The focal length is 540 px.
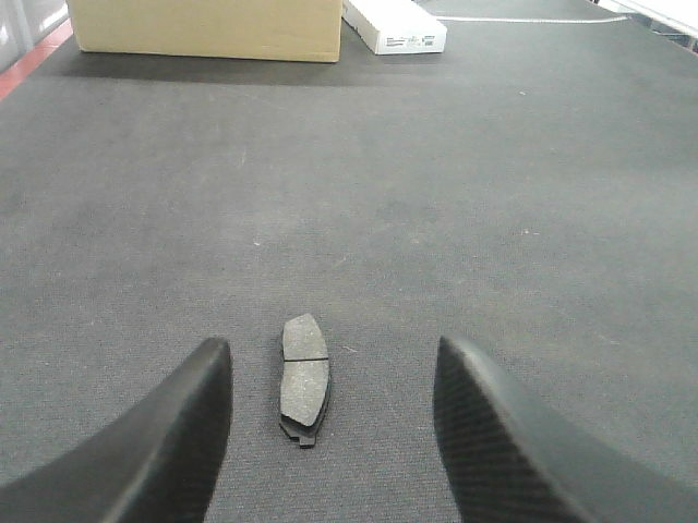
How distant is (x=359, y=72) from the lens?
95.0 cm

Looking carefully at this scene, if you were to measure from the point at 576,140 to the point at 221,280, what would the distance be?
1.797 feet

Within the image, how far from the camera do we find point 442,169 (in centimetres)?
67.3

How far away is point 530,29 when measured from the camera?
122.6cm

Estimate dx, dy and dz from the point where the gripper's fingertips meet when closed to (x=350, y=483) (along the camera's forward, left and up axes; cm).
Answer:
(21.4, -0.8, -12.2)

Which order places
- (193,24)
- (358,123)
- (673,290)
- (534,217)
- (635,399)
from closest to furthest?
(635,399) < (673,290) < (534,217) < (358,123) < (193,24)

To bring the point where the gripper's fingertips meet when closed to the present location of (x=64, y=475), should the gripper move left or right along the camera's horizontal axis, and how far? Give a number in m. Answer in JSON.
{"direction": "left", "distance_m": 0.034}

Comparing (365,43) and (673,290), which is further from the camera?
(365,43)

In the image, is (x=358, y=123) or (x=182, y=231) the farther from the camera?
(x=358, y=123)

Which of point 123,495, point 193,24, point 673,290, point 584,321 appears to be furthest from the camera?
point 193,24

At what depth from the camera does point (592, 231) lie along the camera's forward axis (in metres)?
0.573

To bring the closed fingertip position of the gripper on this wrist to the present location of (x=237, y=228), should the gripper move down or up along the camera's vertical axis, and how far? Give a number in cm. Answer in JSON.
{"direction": "up", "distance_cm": 3.9}

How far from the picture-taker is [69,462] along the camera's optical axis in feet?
0.231

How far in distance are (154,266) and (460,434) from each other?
43.3 centimetres

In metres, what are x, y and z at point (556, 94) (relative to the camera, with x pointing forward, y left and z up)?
(0.907, -0.367, 0.240)

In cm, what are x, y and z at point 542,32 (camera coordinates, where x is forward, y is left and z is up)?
(122.1, -46.1, 46.2)

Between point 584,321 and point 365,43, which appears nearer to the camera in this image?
point 584,321

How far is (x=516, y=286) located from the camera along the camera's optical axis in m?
0.495

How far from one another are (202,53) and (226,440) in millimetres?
949

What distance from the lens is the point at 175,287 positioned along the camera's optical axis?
1.546 feet

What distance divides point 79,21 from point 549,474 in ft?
3.442

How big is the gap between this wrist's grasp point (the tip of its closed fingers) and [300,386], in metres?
0.266

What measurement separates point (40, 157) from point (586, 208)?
0.638 metres

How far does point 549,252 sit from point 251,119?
44.5cm

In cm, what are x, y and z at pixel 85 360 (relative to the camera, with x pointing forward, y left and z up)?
(40.1, 18.6, -9.1)

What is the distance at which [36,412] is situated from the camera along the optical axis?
363mm

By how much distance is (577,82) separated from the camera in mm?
959
